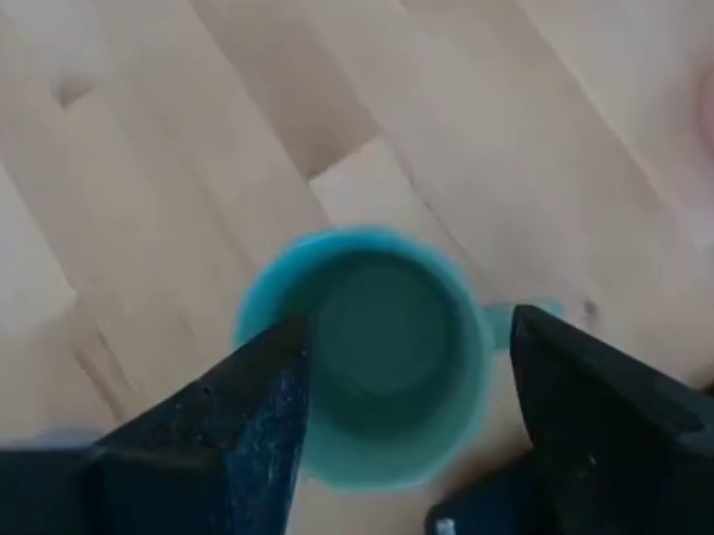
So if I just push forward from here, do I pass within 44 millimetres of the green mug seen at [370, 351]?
No.
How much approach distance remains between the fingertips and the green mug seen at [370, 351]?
5.6 inches.
